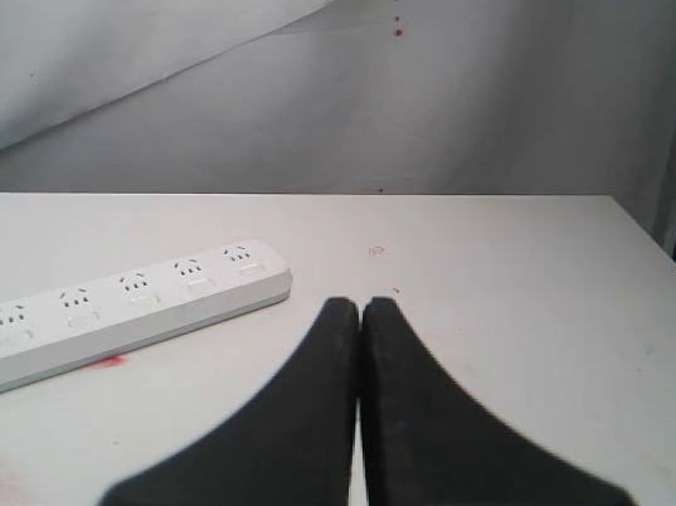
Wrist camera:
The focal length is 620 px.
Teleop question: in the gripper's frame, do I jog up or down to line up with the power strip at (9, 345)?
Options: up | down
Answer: down
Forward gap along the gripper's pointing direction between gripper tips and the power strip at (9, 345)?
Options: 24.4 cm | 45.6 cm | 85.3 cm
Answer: 24.4 cm
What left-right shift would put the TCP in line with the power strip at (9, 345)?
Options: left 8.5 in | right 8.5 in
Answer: left 8.5 in
